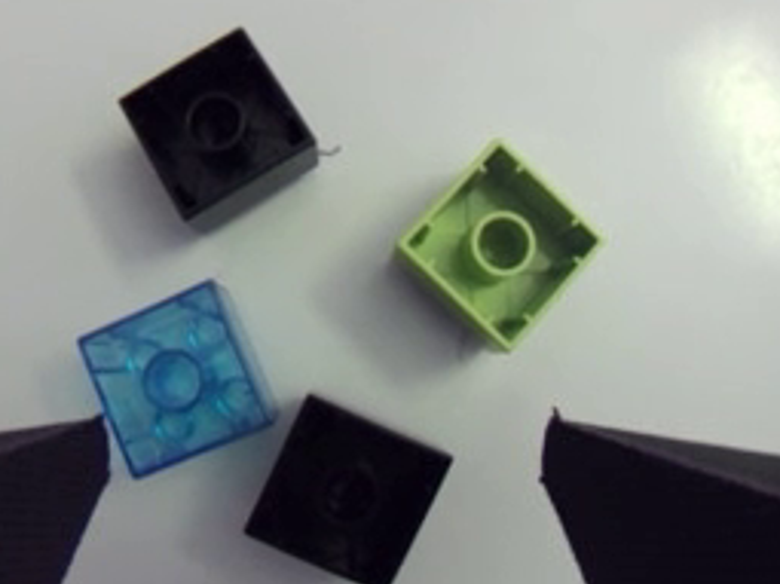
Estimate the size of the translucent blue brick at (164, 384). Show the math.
Actual span ≈ 3.2 cm
Edges: (106, 409), (250, 348)
Span in pixels = √((250 − 106)² + (409 − 348)²) = 156 px
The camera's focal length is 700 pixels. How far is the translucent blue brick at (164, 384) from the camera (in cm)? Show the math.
Depth = focal length × actual span ÷ span in pixels = 700 × 3.2 ÷ 156 = 14.4 cm
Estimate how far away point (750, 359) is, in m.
0.151
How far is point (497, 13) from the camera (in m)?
0.165
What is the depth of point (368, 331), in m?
0.156
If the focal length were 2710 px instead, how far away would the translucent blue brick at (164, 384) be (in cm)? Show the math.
Depth = focal length × actual span ÷ span in pixels = 2710 × 3.2 ÷ 156 = 55.6 cm
